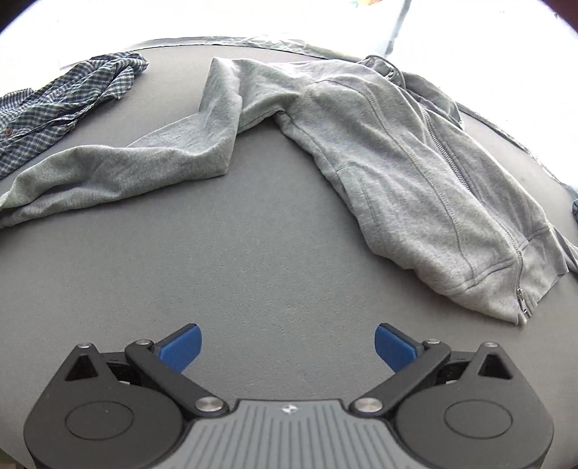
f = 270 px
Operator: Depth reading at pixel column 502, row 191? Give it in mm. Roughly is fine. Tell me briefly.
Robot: Around 272 millimeters.
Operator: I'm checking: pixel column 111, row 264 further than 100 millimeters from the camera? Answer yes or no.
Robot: Yes
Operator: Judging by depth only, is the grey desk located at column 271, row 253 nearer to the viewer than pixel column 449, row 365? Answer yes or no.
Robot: No
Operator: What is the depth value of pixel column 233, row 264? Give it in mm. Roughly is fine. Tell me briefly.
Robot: 202 millimeters from the camera.
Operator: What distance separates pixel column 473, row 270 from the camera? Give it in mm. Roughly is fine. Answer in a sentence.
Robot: Its depth is about 202 millimeters.
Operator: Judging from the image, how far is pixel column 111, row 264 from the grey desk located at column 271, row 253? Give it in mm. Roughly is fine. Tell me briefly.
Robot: Close to 133 millimeters.
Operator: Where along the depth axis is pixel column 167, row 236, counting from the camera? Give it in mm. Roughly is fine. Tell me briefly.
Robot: Roughly 205 millimeters.
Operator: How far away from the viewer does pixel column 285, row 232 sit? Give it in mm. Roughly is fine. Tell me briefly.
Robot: 223 millimeters from the camera.
